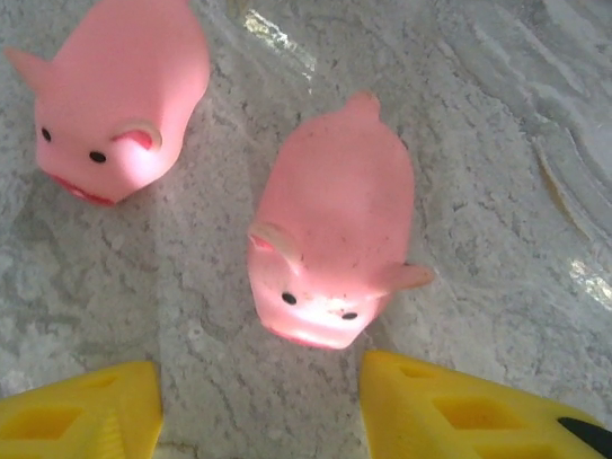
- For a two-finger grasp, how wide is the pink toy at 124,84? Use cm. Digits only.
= 3.8
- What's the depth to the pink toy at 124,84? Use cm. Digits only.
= 8.3
